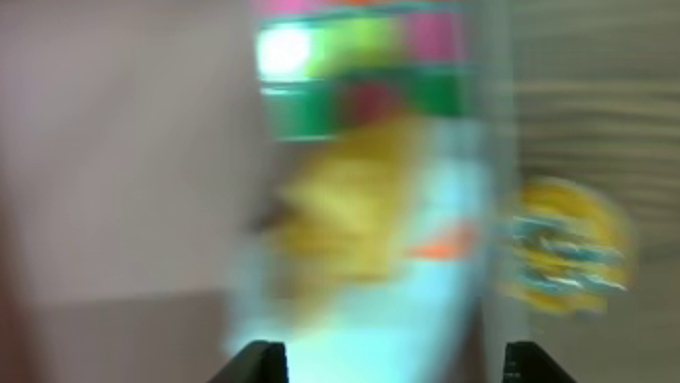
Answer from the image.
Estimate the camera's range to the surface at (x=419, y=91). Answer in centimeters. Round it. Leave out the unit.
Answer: 19
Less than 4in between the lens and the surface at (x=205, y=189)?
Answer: No
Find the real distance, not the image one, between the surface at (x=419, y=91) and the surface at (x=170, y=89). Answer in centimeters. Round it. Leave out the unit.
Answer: 11
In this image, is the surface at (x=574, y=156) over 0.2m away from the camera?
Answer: Yes
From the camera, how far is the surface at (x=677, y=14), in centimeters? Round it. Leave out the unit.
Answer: 24
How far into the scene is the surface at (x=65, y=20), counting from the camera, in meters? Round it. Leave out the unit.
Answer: 0.25
